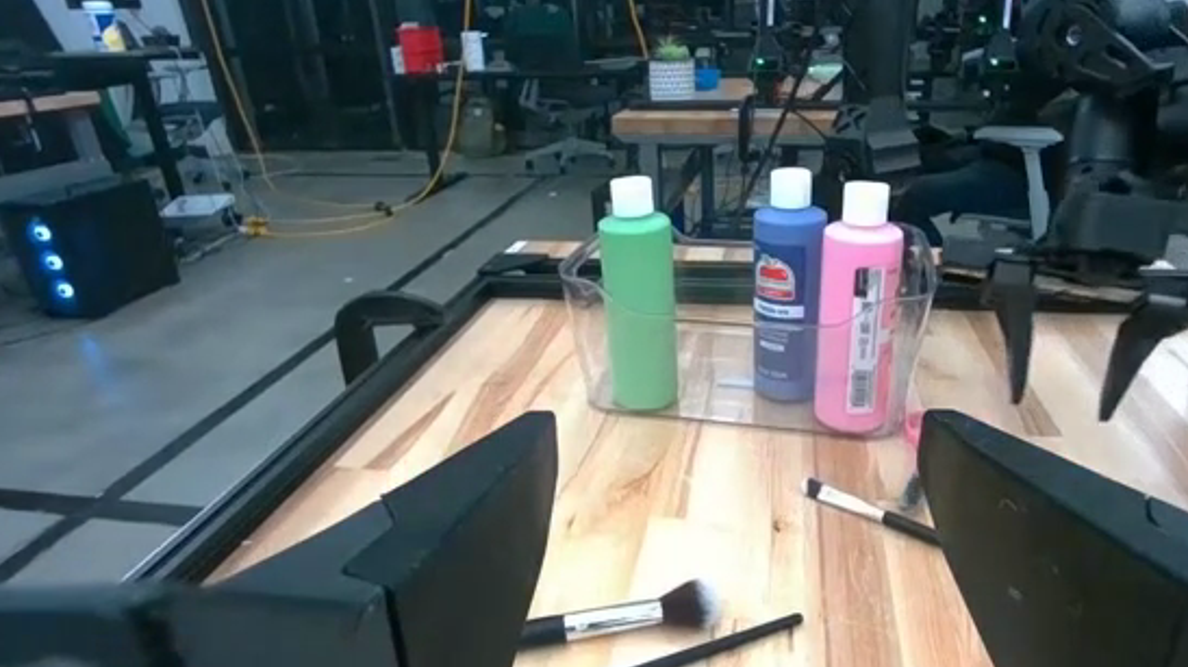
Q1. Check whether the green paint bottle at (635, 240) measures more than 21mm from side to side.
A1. Yes.

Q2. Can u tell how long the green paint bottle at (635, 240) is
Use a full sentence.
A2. The overall length of the green paint bottle at (635, 240) works out to 165mm.

